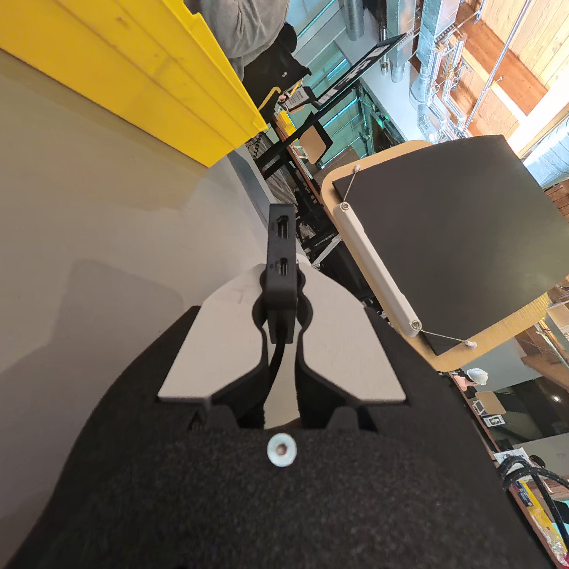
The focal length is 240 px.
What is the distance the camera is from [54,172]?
147 millimetres

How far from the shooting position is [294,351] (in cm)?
28.6

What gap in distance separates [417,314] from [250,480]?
0.333 metres

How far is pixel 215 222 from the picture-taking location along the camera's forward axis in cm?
29.0

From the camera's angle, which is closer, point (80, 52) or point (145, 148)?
point (80, 52)

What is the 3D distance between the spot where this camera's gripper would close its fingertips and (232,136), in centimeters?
26.1

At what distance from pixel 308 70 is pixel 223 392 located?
1.508m

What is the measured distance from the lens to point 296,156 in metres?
2.385

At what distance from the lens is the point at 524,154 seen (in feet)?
10.275

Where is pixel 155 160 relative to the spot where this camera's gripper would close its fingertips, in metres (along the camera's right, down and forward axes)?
(-0.134, -0.119, 0.105)

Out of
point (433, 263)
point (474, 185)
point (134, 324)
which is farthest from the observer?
point (474, 185)

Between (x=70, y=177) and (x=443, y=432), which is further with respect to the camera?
(x=70, y=177)

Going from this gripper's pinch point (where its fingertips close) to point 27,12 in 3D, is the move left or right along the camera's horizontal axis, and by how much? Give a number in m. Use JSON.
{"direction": "left", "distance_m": 0.160}

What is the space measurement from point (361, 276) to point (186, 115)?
161.7 cm

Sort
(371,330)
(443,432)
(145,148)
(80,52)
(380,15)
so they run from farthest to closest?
1. (380,15)
2. (145,148)
3. (80,52)
4. (371,330)
5. (443,432)

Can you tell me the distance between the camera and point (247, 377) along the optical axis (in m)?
0.068

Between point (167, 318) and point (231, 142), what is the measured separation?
0.882 ft

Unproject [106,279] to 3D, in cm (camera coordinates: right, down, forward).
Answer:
(-10.4, -0.3, 14.0)

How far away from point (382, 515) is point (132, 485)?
45mm

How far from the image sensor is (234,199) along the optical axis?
38.3cm

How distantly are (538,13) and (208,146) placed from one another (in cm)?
447.3

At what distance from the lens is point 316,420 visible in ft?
0.632

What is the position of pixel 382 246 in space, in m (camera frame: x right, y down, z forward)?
(0.141, -0.055, 0.344)

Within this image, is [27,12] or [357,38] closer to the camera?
[27,12]

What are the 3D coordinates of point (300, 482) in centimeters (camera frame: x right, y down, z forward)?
(0.3, 3.7, 4.5)

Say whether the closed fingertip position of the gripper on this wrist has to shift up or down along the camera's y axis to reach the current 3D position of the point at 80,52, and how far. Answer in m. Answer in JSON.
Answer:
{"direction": "up", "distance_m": 0.162}

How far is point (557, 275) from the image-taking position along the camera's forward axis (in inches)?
14.89
